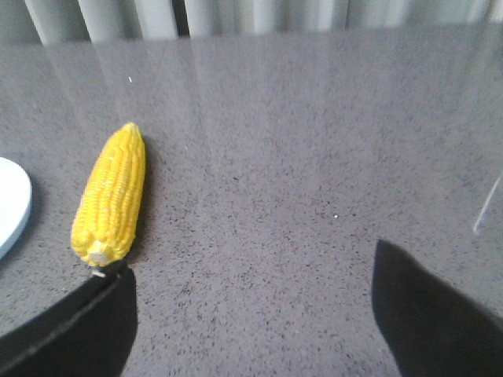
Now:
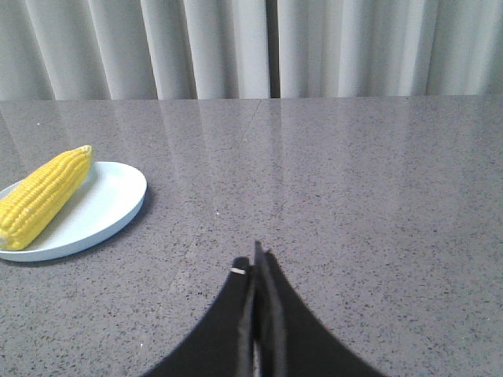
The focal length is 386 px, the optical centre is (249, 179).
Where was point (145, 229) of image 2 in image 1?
[37, 247]
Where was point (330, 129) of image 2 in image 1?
[247, 82]
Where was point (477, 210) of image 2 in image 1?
[394, 184]
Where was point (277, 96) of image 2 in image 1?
[187, 34]
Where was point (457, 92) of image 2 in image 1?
[378, 21]
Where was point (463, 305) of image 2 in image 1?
hidden
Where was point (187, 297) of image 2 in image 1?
hidden
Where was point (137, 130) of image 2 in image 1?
[18, 95]
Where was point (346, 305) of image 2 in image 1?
[266, 324]
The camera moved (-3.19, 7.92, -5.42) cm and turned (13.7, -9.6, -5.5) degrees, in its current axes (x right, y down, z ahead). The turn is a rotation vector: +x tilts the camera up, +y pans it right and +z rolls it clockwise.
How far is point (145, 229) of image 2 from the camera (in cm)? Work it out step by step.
Same point in image 1: (37, 247)
Lens distortion: small
With the camera's turn undone = (37, 247) rotated by (-13.7, 9.6, 5.5) degrees = (95, 321)
Parallax in y = 321 - 229 = 92 px
Pixels from centre = 321 - 179 = 142 px
Depth = (focal length × move down - pixels from centre × move ahead) / parallax = (386 × 7.92 - 142 × (-5.42)) / 92 = (3057.12 - (-769.64)) / 92 = 3826.76 / 92 = 41.6 cm
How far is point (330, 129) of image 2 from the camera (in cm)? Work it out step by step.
Same point in image 1: (247, 82)
Lens distortion: small
With the camera's turn undone = (247, 82) rotated by (-13.7, 9.6, 5.5) degrees = (316, 179)
Parallax in y = 179 - 129 = 50 px
Pixels from centre = 179 - 179 = 0 px
Depth = (focal length × move down - pixels from centre × move ahead) / parallax = (386 × 7.92 - 0 × (-5.42)) / 50 = (3057.12 - 0) / 50 = 3057.12 / 50 = 61.1 cm
